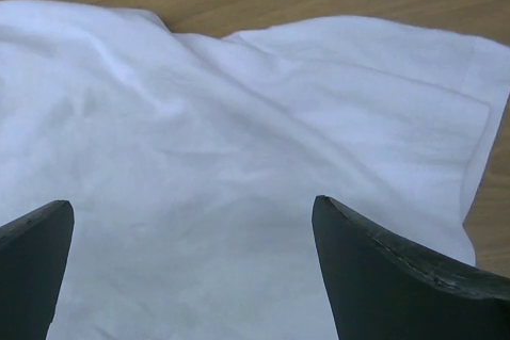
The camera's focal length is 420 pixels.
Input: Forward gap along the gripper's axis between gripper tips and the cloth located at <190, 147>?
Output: Something like 0.085 m.
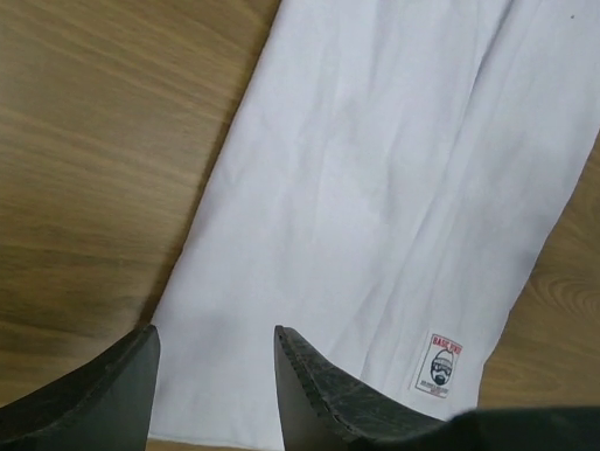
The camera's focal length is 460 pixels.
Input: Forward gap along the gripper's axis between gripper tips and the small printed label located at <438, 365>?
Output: Something like 0.059 m.
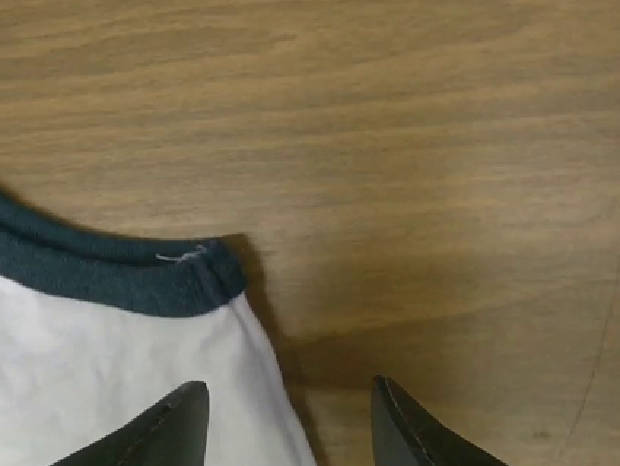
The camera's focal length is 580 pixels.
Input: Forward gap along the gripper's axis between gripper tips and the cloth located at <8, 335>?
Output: Something like 0.040 m.
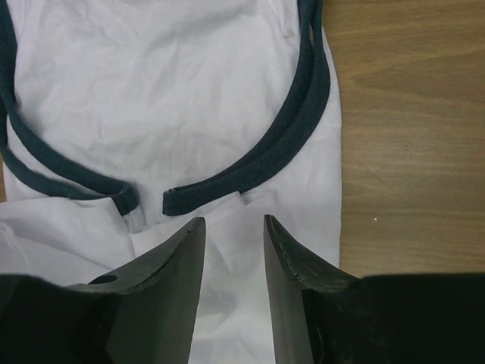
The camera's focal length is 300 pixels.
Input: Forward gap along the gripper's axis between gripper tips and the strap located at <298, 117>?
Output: Something like 0.072 m.
